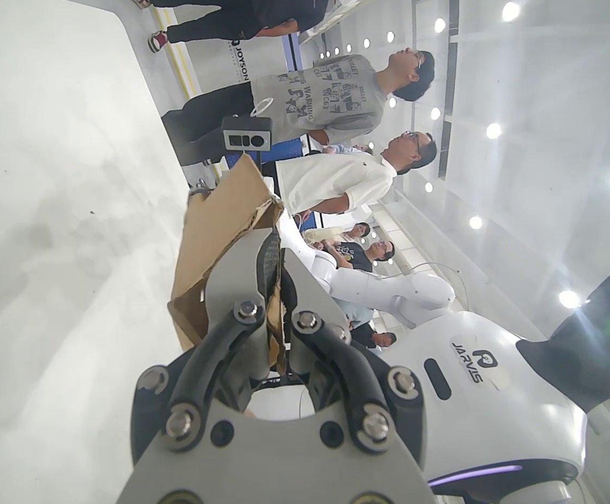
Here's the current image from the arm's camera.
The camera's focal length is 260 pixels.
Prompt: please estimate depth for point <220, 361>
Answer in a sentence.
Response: Relative to the camera, point <220, 361> sits at a depth of 72 millimetres.

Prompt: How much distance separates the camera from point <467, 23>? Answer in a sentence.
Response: Looking through the camera, point <467, 23> is about 2946 millimetres away.

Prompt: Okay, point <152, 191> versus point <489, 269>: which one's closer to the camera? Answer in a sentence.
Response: Out of point <152, 191> and point <489, 269>, closest to the camera is point <152, 191>.

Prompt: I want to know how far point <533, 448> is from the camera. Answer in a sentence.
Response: The camera sees point <533, 448> at a depth of 340 millimetres.

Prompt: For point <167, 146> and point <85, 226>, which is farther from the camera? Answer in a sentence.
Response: Ranking point <167, 146> and point <85, 226> by depth, the farther comes out as point <167, 146>.

